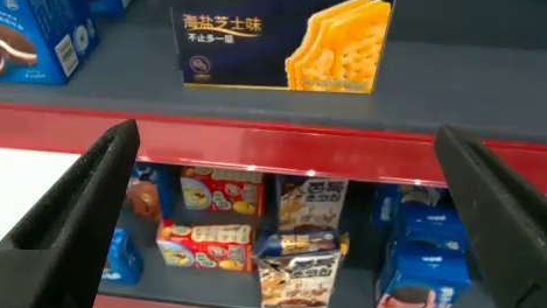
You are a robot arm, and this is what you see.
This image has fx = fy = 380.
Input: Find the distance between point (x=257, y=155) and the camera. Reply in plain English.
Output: About 30.1 centimetres.
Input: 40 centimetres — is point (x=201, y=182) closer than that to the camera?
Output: no
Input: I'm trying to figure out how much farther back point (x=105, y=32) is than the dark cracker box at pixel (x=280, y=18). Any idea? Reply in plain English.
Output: It's 10.4 centimetres deeper.
